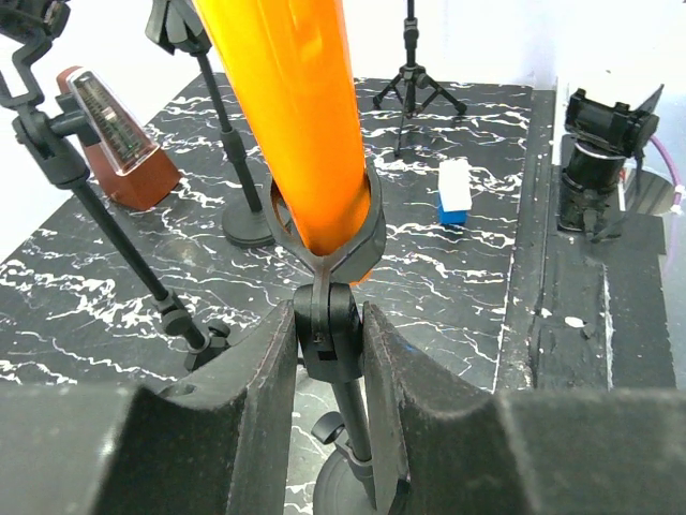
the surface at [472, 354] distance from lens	17 in.
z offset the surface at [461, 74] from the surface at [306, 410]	14 in.
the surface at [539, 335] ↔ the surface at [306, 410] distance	10 in.
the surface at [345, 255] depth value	6 in.
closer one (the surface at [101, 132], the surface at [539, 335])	The surface at [539, 335].
